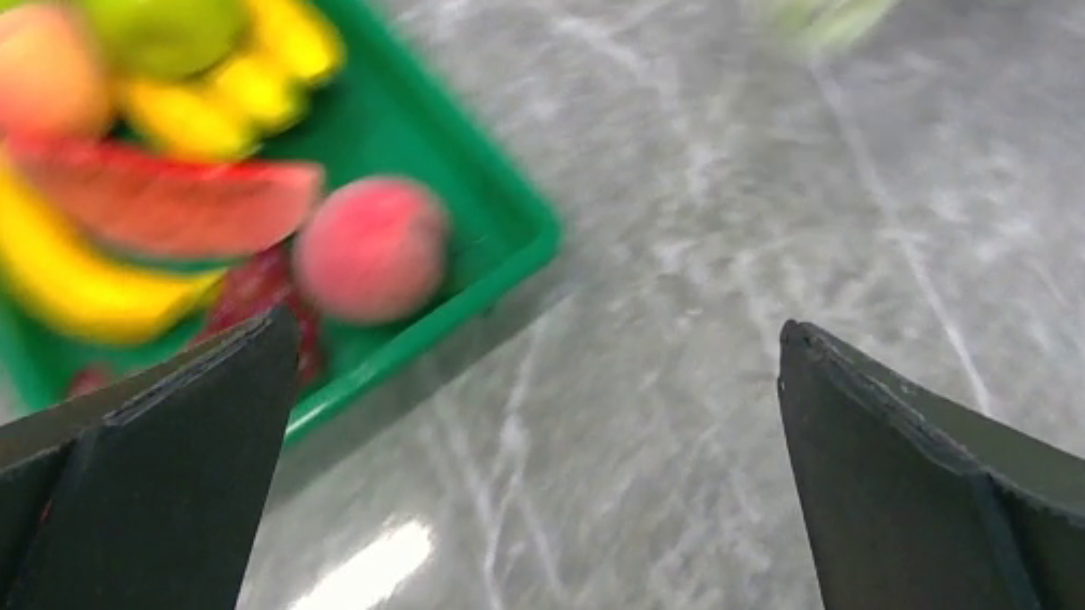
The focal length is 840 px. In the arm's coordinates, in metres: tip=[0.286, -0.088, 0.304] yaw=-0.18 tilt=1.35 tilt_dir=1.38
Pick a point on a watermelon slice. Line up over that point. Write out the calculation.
Watermelon slice: at (164, 200)
Spot straight below the gripper: (515, 543)
Error right in the picture ≈ -0.182 m
Error up in the picture ≈ 0.151 m
Picture right, in the arm's axes = (cos(yaw), sin(yaw)) = (cos(-0.18), sin(-0.18)) = (0.984, -0.179)
Picture up, in the arm's axes = (-sin(yaw), cos(yaw)) = (0.179, 0.984)
Move = error right × picture right + error up × picture up = -0.182 × (0.984, -0.179) + 0.151 × (0.179, 0.984) = (-0.152, 0.181) m
Goal = tip + move = (0.286, -0.088) + (-0.152, 0.181) = (0.134, 0.093) m
Distance to move = √((-0.152)² + 0.181²) = 0.236 m
Already lined up (within 0.02 m)? 0.236 ≥ 0.02, so no
